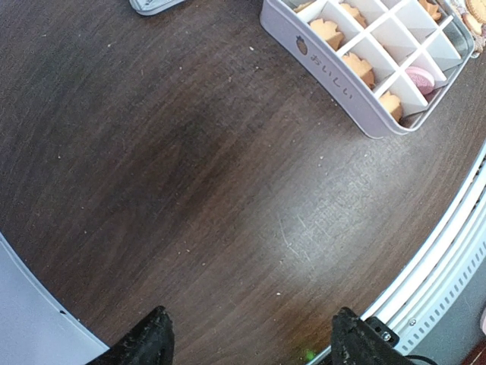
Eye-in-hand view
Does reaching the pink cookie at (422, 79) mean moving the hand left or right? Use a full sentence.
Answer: The lateral correction needed for the pink cookie at (422, 79) is to the right.
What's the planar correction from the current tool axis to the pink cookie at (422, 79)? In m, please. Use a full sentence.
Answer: In the gripper frame, pointing the fingers straight at the pink cookie at (422, 79) calls for a shift of 0.163 m right and 0.104 m up.
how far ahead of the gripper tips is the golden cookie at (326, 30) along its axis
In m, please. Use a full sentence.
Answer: The forward offset of the golden cookie at (326, 30) from the gripper's fingertips along the approach axis is 0.175 m.
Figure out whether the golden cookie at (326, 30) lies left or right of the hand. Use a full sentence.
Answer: Relative to my fingers, the golden cookie at (326, 30) is on my right.
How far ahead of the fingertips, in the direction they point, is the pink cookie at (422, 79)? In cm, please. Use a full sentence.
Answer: The along-axis distance from the fingertips to the pink cookie at (422, 79) works out to 15.7 cm.
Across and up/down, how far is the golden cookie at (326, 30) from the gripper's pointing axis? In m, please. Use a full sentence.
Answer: In the gripper frame, pointing the fingers straight at the golden cookie at (326, 30) calls for a shift of 0.067 m right and 0.139 m up.
